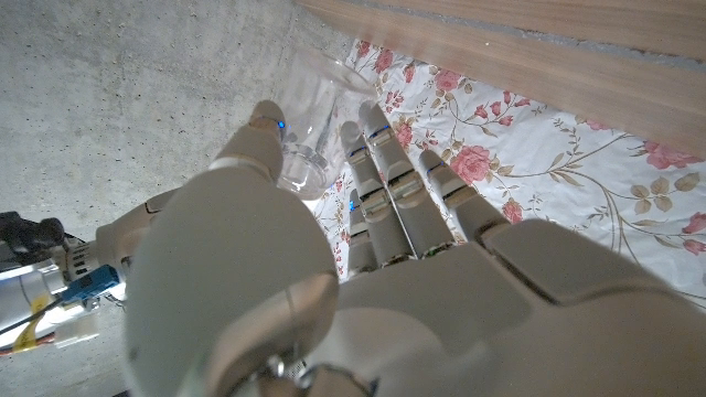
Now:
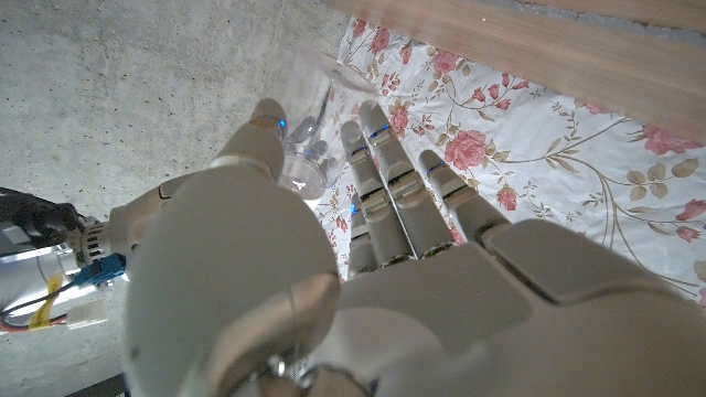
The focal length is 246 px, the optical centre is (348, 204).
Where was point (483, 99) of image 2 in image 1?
[486, 116]
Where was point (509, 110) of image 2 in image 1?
[511, 126]
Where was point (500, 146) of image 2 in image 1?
[503, 160]
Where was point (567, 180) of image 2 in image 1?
[572, 194]
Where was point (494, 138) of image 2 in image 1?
[498, 153]
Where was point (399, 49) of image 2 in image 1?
[402, 68]
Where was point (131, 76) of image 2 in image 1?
[145, 96]
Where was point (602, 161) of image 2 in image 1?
[606, 175]
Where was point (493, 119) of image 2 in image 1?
[496, 135]
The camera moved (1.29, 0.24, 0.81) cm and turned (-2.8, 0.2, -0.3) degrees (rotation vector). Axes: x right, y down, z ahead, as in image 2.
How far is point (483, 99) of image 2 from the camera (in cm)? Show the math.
Match in image 1: (486, 116)
Lens distortion: small, but non-square pixels can throw off triangulation
Estimated depth ≈ 49.0 cm
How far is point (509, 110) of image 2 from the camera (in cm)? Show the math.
Match in image 1: (511, 126)
Lens distortion: small, but non-square pixels can throw off triangulation
Estimated depth ≈ 46.0 cm
